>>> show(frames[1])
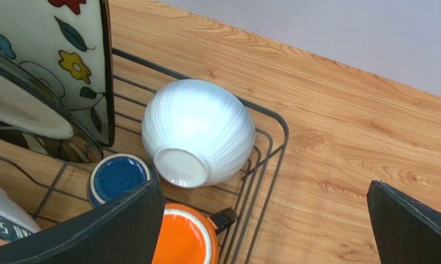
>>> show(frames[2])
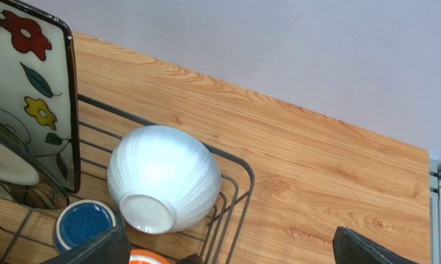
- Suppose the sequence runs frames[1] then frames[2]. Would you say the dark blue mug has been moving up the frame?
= no
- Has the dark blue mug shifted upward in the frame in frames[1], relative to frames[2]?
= yes
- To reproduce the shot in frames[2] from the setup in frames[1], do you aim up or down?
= up
